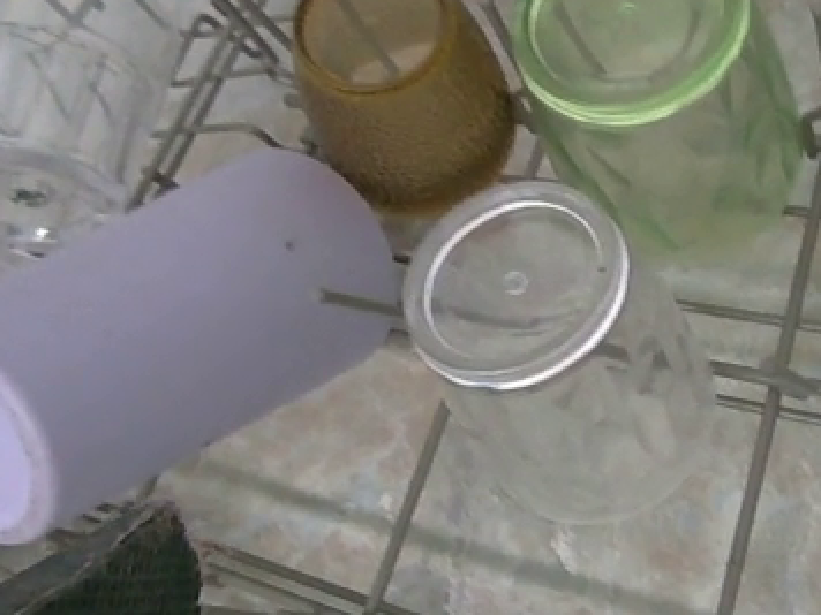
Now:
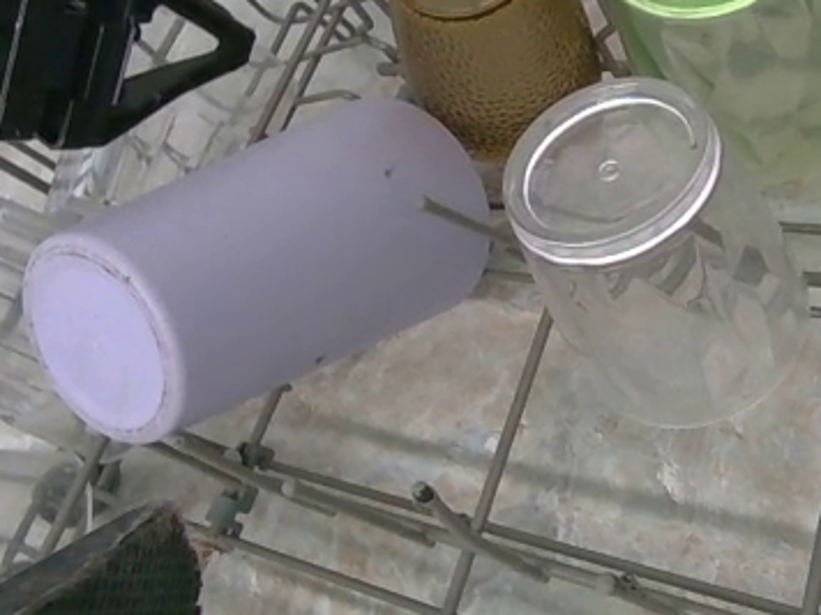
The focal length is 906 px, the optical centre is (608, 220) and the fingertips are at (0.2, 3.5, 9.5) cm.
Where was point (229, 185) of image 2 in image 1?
[113, 269]
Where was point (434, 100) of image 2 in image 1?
[338, 159]
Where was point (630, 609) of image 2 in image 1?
out of view
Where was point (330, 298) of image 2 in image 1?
[218, 378]
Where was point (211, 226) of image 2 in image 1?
[89, 321]
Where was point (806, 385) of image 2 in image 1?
[701, 458]
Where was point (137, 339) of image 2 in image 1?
[4, 445]
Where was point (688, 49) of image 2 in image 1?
[603, 150]
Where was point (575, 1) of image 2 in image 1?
[490, 65]
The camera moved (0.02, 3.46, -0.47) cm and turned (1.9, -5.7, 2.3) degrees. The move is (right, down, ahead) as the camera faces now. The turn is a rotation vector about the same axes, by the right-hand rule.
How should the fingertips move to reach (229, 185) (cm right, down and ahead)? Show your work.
In image 1: (113, 269)
Lens distortion: small
Corrected for the turn = (113, 269) rotated by (-1.9, 5.7, -2.3) degrees = (226, 313)
Shift in y = 313 - 185 = 128 px
Pixels from centre = 313 - 220 = 93 px
Depth = (focal length * move down - pixels from centre * move ahead) / shift = (906 * 3.46 - 93 * (-0.47)) / 128 = (3134.76 - (-43.71)) / 128 = 3178.47 / 128 = 24.8 cm
Right of the camera = (x - centre x) * depth / focal length = (229 - 608) * 24.8 / 906 = -10.4 cm
Down from the camera = (y - centre y) * depth / focal length = (185 - 220) * 24.8 / 906 = -1.0 cm
Offset = (right, down, depth) - fingertips = (-10.4, -1.0, 24.8) - (0.2, 3.5, 9.5) = (-10.6, -4.5, 15.3) cm
Between the fingers? no
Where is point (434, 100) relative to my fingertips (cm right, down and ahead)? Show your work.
In image 1: (338, 159)
Lens distortion: small
Corrected for the turn = (338, 159) rotated by (-1.9, 5.7, -2.3) degrees = (432, 199)
Shift in y = 199 - 100 = 99 px
Pixels from centre = 199 - 220 = -21 px
Depth = (focal length * move down - pixels from centre * move ahead) / shift = (906 * 3.46 - (-21) * (-0.47)) / 99 = (3134.76 - 9.87) / 99 = 3124.89 / 99 = 31.6 cm
Right of the camera = (x - centre x) * depth / focal length = (434 - 608) * 31.6 / 906 = -6.1 cm
Down from the camera = (y - centre y) * depth / focal length = (100 - 220) * 31.6 / 906 = -4.2 cm
Offset = (right, down, depth) - fingertips = (-6.1, -4.2, 31.6) - (0.2, 3.5, 9.5) = (-6.3, -7.7, 22.1) cm
Between the fingers? no
